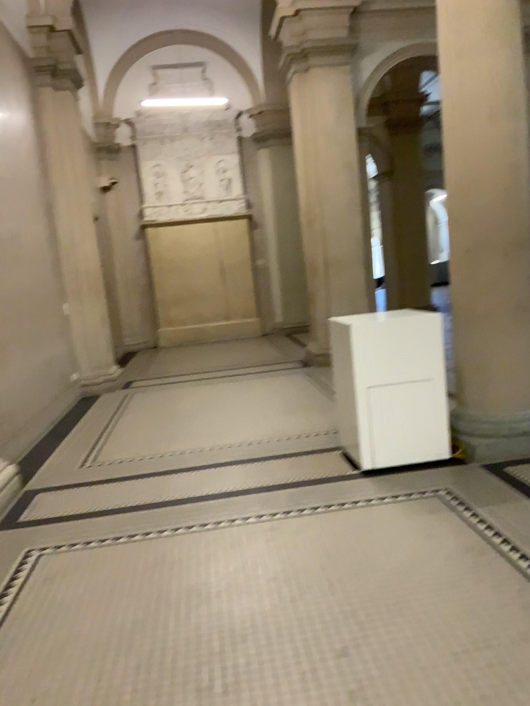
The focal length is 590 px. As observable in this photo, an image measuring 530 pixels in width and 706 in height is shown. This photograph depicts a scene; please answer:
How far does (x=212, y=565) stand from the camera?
2.86m

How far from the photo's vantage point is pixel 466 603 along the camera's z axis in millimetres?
2332

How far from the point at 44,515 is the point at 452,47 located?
3.93 meters

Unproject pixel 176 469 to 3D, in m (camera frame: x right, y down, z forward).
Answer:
(-0.66, 0.87, 4.30)

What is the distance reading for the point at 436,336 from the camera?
383cm

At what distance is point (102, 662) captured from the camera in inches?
86.7

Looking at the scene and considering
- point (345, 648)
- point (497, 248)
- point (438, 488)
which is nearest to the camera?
point (345, 648)

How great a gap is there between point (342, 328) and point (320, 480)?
1004mm

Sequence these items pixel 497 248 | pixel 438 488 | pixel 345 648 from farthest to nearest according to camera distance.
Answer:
1. pixel 497 248
2. pixel 438 488
3. pixel 345 648

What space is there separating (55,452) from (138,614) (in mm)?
2739

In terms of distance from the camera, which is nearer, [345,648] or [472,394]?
[345,648]

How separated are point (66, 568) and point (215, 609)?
95cm

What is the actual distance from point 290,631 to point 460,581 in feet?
2.54

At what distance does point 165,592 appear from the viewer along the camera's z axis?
8.70 feet

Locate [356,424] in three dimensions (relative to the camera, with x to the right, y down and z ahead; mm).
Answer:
(591, 485, 3852)

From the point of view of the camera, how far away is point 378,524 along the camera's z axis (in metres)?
3.11

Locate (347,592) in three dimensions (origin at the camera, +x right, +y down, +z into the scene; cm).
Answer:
(35, 103, 249)

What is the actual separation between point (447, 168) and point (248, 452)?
248 cm

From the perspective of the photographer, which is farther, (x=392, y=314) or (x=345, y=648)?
(x=392, y=314)

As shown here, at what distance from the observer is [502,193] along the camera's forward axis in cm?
376

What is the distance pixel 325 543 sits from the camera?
296 cm

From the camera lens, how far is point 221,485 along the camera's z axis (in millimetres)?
3914

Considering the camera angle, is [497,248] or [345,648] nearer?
[345,648]
